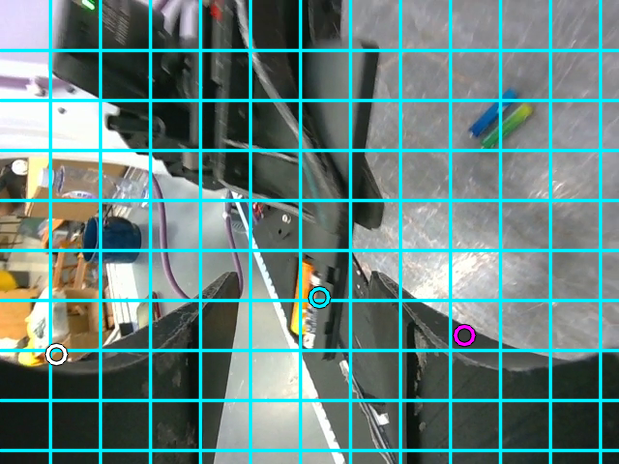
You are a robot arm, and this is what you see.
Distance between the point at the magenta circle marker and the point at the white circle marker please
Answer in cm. about 278.8 cm
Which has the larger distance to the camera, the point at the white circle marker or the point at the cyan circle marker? the point at the white circle marker
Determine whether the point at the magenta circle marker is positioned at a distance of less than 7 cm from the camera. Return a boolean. false
